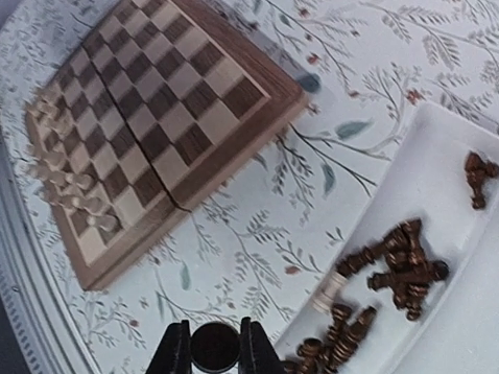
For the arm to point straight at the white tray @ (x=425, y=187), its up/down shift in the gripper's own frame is 34 millimetres down.
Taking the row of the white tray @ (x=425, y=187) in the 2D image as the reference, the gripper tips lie below it.
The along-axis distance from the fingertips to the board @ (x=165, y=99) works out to 269 millimetres.
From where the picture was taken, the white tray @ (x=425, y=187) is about 232 millimetres away.
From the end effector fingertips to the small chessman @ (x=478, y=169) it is 226 millimetres.
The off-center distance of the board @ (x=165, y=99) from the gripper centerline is 43 millimetres to the left.
